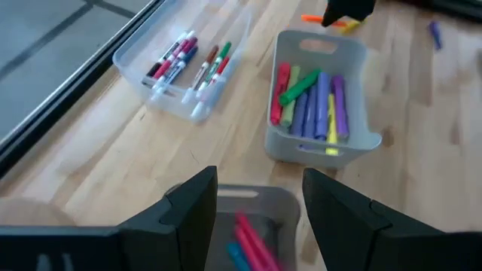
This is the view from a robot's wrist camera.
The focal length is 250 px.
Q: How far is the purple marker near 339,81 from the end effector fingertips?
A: Straight-line range from the fingertips to the purple marker near 339,81: 359 millimeters.
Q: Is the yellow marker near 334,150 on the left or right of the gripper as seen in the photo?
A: The lateral correction needed for the yellow marker near 334,150 is to the right.
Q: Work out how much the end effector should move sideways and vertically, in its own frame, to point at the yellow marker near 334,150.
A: The sideways and vertical offset from the gripper's axis to the yellow marker near 334,150 is 103 millimeters to the right and 64 millimeters down.
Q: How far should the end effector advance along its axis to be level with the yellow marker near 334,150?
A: Measured along the approach axis, the fingertips are short of the yellow marker near 334,150 by 185 millimeters.
